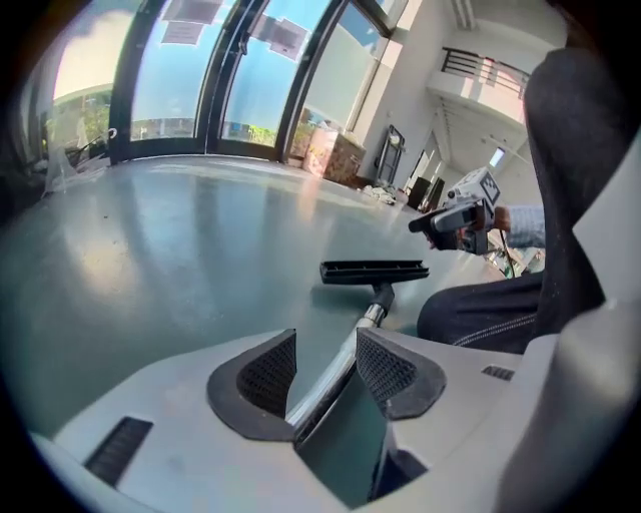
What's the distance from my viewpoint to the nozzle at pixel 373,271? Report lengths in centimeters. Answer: 29.0 centimeters.
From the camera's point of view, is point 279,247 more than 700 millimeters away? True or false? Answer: False.
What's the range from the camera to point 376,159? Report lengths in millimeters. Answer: 2143 millimeters.
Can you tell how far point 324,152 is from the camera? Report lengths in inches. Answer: 56.4 inches.
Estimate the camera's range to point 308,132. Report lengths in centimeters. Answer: 156.4 centimeters.
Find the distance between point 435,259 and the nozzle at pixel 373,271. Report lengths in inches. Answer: 26.8 inches.
